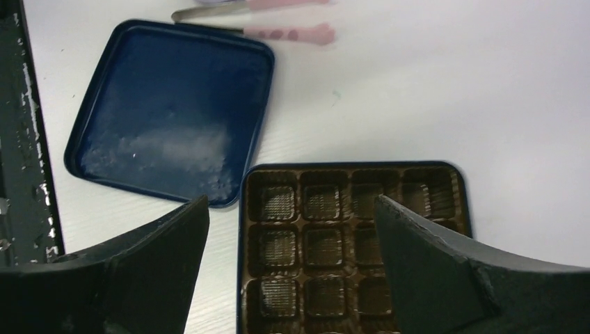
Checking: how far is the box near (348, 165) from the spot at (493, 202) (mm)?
163 millimeters.
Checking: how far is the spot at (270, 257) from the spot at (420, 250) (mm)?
166 millimeters.
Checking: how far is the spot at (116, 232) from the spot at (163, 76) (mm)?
169 millimeters.
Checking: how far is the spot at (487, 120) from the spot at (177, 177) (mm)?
325 millimeters.
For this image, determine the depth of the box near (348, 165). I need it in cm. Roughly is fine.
24 centimeters.
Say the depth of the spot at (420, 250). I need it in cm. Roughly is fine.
10 centimeters.
